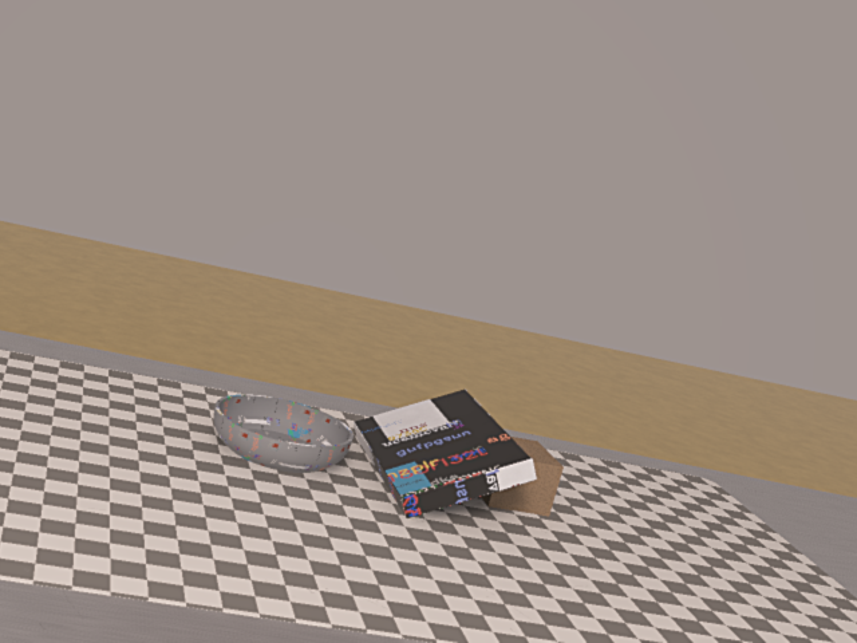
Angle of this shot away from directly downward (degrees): 79°
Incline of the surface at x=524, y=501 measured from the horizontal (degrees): 90°
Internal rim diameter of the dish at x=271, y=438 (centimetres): 10 centimeters
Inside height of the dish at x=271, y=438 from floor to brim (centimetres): 2 centimeters
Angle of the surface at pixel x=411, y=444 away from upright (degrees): 63°
